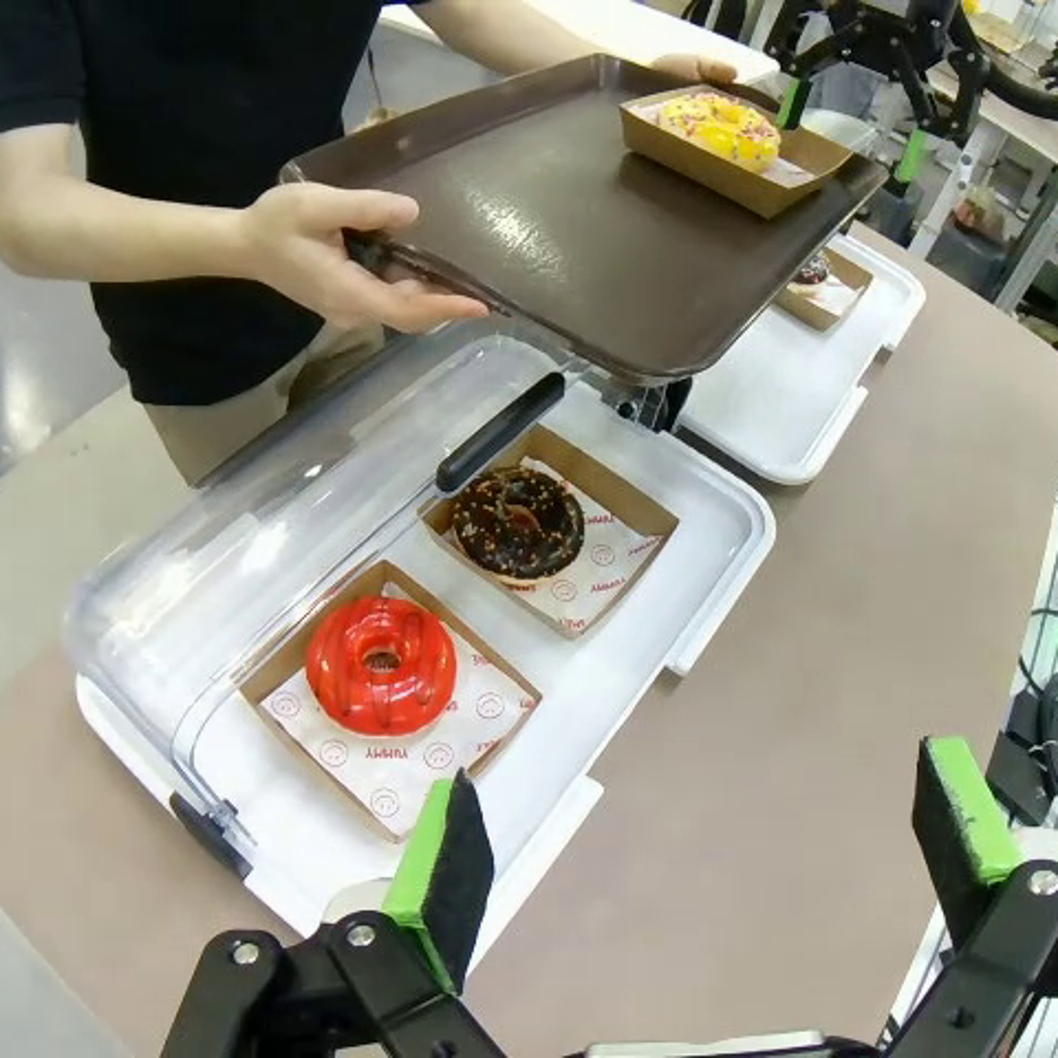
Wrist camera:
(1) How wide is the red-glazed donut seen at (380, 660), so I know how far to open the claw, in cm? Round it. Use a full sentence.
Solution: For the red-glazed donut seen at (380, 660), the width is 9 cm.
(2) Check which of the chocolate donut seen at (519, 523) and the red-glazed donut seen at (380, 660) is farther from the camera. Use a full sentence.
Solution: Between the chocolate donut seen at (519, 523) and the red-glazed donut seen at (380, 660), the object deeper in the scene is the chocolate donut.
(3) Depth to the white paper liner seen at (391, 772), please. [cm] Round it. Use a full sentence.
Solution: The white paper liner seen at (391, 772) sits 46 cm from the camera.
